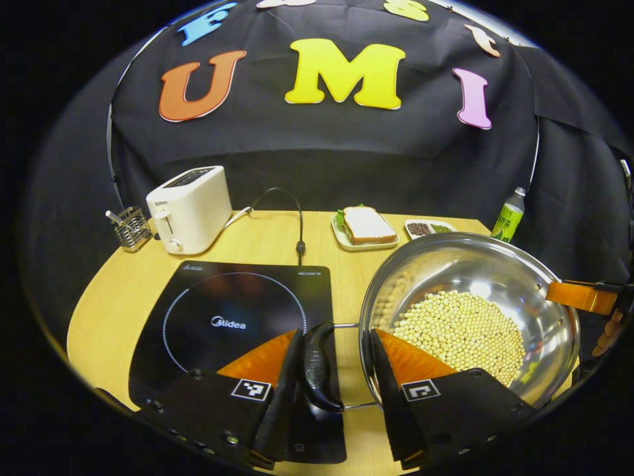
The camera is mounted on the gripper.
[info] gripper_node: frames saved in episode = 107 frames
What depth would a depth sensor at the camera report for the steel pot at (x=469, y=265), in millimetres? Return JSON.
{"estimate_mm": 221}
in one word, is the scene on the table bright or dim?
bright
For this image, determine the depth of the black induction cooktop at (x=232, y=318). Answer in millimetres. Return JSON.
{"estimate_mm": 228}
The sandwich at (x=366, y=228) vs the white toaster at (x=189, y=208): how much deeper into the scene is the first, in millimetres? Return JSON.
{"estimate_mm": 99}
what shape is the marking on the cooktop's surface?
a circle
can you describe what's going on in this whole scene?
a gripper is at the handle of a shiny metal pot with pale yellow beans in it, next to a black cooktop on a wooden table. a white toaster, a sandwich and a green bottle sit further back. behind it all is a black cloth with big colorful letters on it.
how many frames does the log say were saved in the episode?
107 frames
